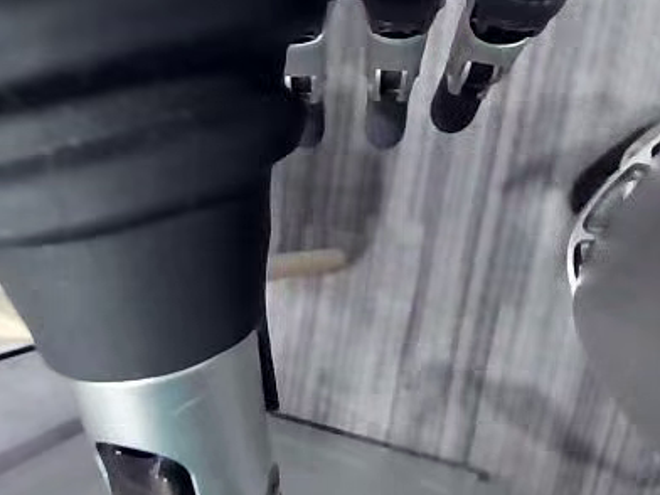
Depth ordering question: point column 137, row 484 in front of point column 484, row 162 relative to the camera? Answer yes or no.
Yes

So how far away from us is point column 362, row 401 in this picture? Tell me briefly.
Approximately 67.4 cm.

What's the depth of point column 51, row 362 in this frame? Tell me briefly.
Around 6.1 cm.

